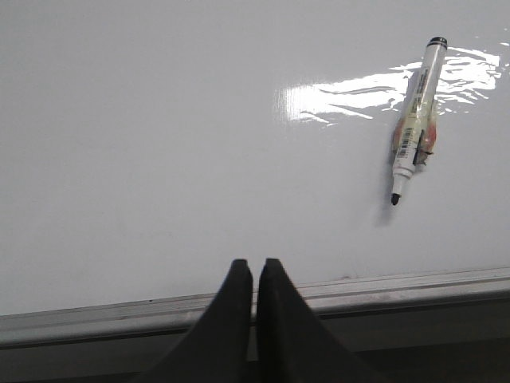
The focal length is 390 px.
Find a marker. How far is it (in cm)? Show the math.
Location: (415, 132)
Edges: (402, 116), (435, 126)
Span in pixels = sqrt((435 - 402)^2 + (126 - 116)^2) = 34 px
Physical span ≈ 2.5 cm
Depth = focal length * physical span / span in pixels = 390 * 2.5 / 34 = 28.7 cm
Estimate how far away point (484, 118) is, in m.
0.31
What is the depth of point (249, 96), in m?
0.33
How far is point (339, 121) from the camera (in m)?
0.32
